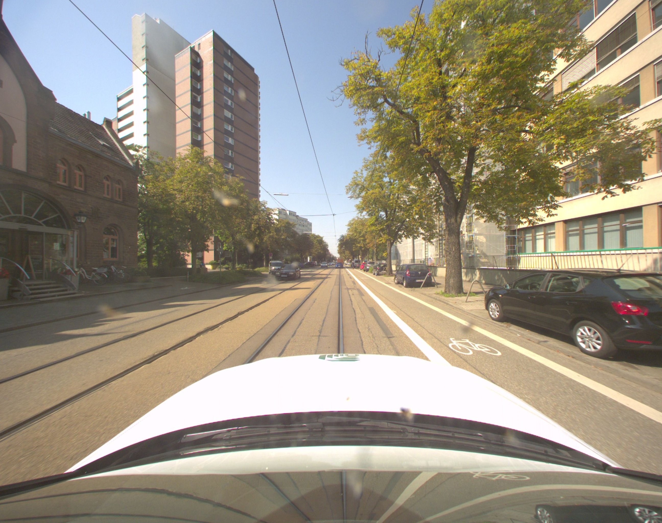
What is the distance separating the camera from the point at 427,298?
36.1 feet

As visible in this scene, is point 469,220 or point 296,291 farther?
point 469,220

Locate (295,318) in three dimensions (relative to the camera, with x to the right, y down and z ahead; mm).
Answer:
(-1132, 1609, 6972)

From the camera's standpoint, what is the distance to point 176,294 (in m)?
13.2

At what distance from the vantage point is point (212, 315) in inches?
292

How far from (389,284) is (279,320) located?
13.0 meters

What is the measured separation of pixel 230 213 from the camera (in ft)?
73.6

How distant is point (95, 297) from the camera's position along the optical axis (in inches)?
437

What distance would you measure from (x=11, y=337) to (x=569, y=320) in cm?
1186

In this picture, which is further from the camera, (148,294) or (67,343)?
(148,294)

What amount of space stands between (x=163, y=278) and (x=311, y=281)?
14.7 metres

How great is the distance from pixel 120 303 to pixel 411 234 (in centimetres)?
2311

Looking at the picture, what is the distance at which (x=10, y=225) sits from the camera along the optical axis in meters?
9.51

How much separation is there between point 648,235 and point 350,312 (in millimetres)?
19276

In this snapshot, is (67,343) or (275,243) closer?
(67,343)

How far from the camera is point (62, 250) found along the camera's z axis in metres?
11.4

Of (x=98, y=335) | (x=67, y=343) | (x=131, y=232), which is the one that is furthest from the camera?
(x=131, y=232)

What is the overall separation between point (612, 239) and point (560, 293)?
18.9 meters

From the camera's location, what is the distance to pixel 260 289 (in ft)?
48.4

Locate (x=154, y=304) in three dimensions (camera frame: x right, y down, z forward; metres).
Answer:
(-7.77, 1.86, 10.63)

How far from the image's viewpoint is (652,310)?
12.3ft

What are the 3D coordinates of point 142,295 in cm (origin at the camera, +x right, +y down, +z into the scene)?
(-969, 176, 1240)

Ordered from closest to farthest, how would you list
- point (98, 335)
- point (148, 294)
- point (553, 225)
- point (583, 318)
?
point (583, 318) < point (98, 335) < point (148, 294) < point (553, 225)
